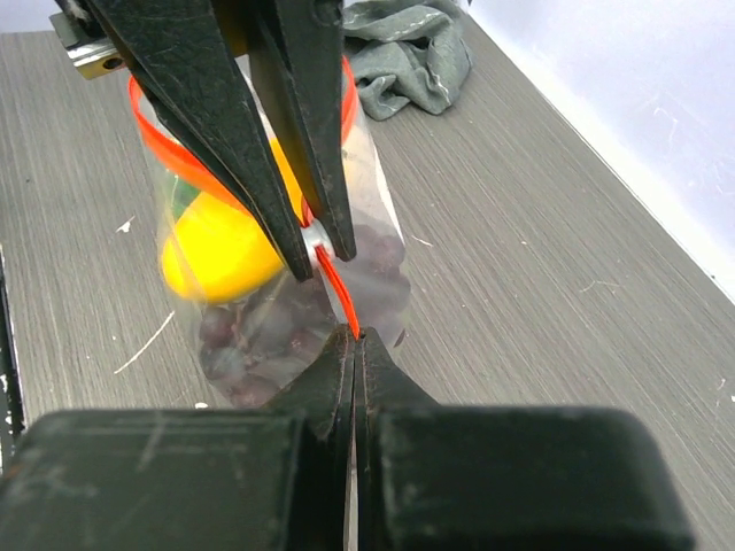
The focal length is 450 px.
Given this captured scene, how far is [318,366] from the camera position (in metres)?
0.105

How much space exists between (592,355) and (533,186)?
8.94 inches

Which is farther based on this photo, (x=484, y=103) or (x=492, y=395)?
(x=484, y=103)

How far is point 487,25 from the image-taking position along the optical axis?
0.767 metres

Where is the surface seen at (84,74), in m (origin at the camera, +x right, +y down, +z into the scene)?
(-0.083, -0.062, 0.133)

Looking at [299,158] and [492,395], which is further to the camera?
[492,395]

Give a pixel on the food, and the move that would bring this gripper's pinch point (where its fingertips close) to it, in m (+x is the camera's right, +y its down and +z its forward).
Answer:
(219, 246), offset (-0.067, -0.035, 0.071)

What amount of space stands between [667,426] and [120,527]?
1.689 ft

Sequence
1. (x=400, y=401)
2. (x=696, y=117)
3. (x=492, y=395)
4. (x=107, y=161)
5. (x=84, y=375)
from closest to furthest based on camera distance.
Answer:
(x=400, y=401)
(x=84, y=375)
(x=492, y=395)
(x=107, y=161)
(x=696, y=117)

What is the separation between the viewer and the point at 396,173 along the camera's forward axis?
530 millimetres

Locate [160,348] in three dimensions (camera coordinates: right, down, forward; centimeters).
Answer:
(-16.5, 5.5, 36.8)

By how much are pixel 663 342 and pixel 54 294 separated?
59.1 centimetres

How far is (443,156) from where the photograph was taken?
56.2cm

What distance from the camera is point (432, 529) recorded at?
29 mm

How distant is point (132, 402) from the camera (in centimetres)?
34.3

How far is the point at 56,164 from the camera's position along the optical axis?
443 millimetres

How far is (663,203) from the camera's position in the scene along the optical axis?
0.591m

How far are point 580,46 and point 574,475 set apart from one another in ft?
2.490
